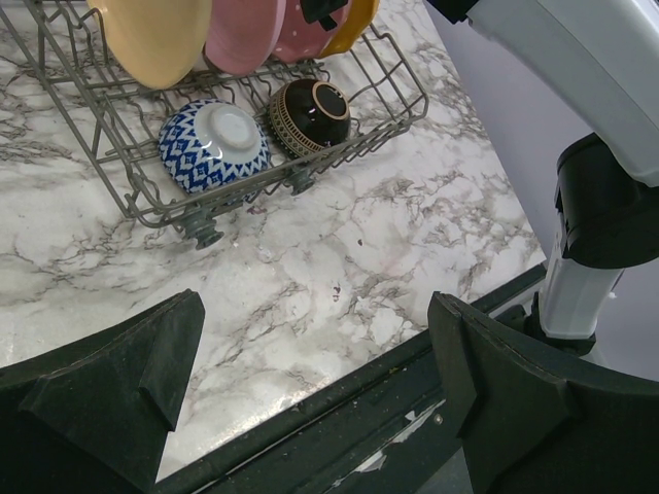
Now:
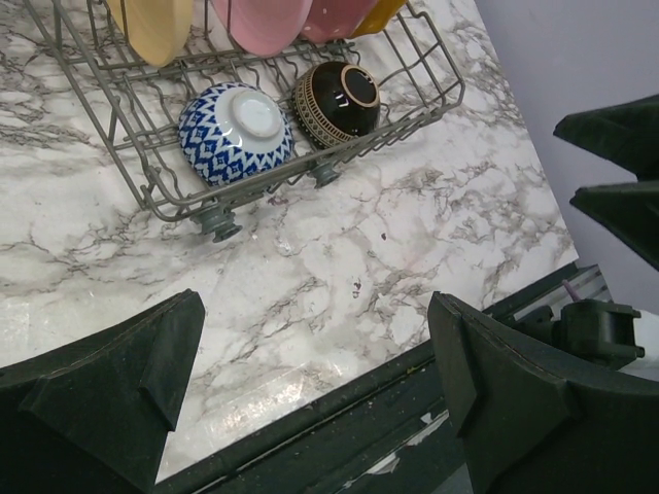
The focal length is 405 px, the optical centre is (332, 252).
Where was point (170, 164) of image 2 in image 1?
[151, 176]
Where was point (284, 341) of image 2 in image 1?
[268, 344]
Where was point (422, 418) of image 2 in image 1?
[406, 416]
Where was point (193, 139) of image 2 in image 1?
[173, 152]
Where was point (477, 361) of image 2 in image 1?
on the gripper
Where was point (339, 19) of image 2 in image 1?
[308, 40]
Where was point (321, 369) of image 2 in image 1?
[306, 371]
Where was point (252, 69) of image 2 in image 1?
[228, 87]
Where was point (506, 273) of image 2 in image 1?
[478, 274]
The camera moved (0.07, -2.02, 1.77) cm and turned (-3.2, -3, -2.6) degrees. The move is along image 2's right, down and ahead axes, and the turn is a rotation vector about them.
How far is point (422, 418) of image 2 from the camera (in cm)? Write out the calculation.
Same point in image 1: (406, 416)
Lens distortion: small
With the camera's turn undone = (406, 416) rotated by (3.2, 3, 2.6) degrees = (419, 395)
Shift in y = 395 - 418 = -23 px
Pixels from centre = 395 - 252 = 143 px
Depth = (focal length · move down - pixels from centre · move ahead) / shift = (405 · (-2.02) - 143 · 1.77) / (-23) = (-818.1 - 253.11) / (-23) = -1071.21 / (-23) = 46.6 cm
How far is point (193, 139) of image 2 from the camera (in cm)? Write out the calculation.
Same point in image 1: (173, 152)
Lens distortion: small
With the camera's turn undone = (173, 152) rotated by (3.2, 3, 2.6) degrees = (200, 123)
Shift in y = 123 - 139 = -16 px
Pixels from centre = 123 - 252 = -129 px
Depth = (focal length · move down - pixels from centre · move ahead) / shift = (405 · (-2.02) - (-129) · 1.77) / (-16) = (-818.1 - (-228.33)) / (-16) = -589.77 / (-16) = 36.9 cm
